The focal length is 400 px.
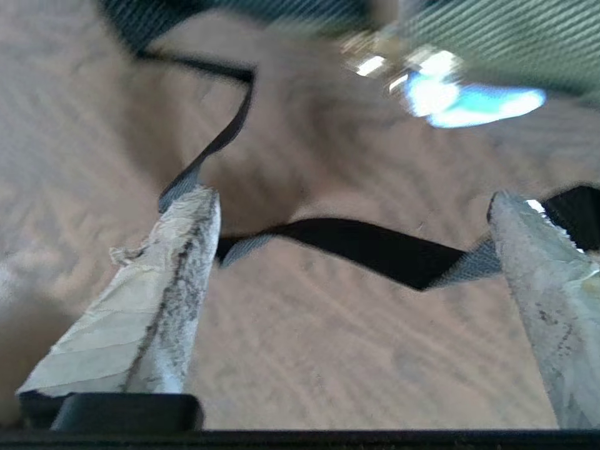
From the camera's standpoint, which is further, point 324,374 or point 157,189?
point 157,189

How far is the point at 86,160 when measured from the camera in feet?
1.086

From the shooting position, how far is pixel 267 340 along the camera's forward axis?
0.904 feet

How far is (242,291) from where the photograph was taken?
27.8cm

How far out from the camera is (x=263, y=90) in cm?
24.3

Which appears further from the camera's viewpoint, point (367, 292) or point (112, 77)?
point (112, 77)

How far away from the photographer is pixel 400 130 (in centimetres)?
20.8

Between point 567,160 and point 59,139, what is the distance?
1.183 ft

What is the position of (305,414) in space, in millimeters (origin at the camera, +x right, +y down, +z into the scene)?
(4, 128, 271)

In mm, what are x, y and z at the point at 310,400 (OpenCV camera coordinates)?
(8, 117, 267)

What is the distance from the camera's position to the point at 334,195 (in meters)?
0.232

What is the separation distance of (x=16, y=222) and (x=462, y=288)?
1.317 ft

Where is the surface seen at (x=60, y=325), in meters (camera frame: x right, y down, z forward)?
(-0.225, 0.095, 0.392)

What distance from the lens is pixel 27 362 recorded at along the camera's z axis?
1.420 feet

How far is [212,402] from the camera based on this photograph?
0.312m

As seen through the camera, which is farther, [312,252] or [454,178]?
[312,252]

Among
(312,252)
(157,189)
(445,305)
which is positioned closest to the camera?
(445,305)

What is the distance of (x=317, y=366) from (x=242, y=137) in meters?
0.153

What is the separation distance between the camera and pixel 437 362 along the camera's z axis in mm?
221

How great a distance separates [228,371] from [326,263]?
0.121 metres

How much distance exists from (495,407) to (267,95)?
8.52 inches

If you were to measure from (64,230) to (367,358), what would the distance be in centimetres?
28.3

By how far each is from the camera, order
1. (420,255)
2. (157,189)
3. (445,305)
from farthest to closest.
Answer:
(157,189), (445,305), (420,255)
